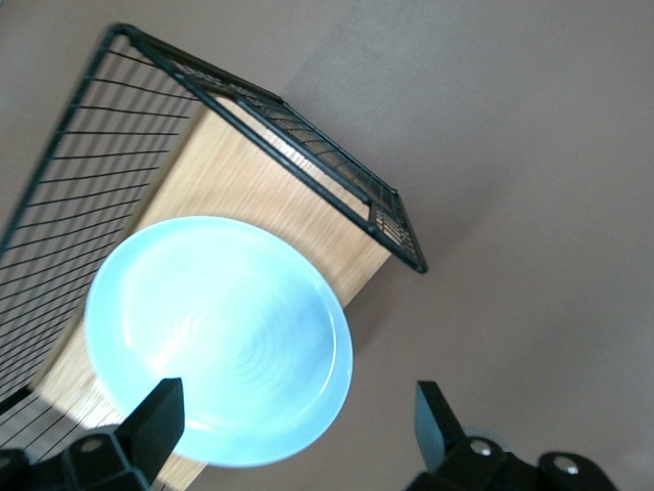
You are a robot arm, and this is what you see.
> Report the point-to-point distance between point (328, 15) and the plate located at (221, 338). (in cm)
around 30.1 cm
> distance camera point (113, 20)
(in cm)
around 38.9 cm
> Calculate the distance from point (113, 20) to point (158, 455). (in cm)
around 42.3 cm
